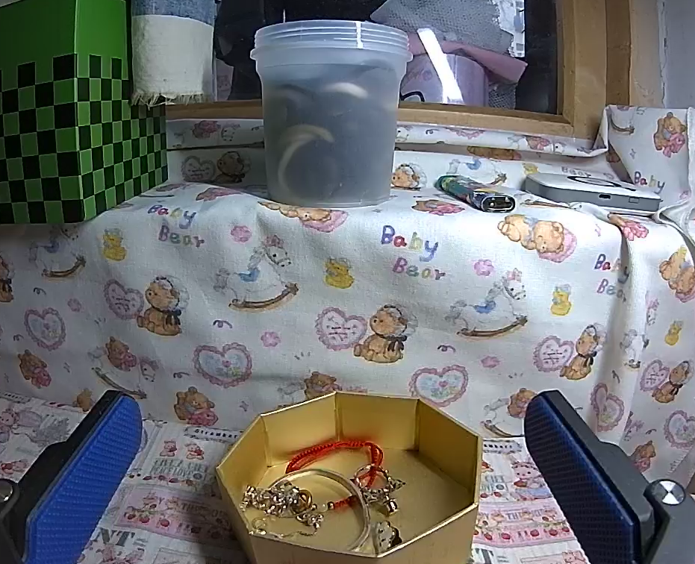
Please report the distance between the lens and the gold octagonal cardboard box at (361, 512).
216 millimetres
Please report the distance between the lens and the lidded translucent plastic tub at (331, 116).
239 millimetres
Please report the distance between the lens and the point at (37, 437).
242 millimetres
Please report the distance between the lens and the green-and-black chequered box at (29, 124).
197 millimetres
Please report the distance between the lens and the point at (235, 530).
193 millimetres
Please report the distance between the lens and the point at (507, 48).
398 millimetres
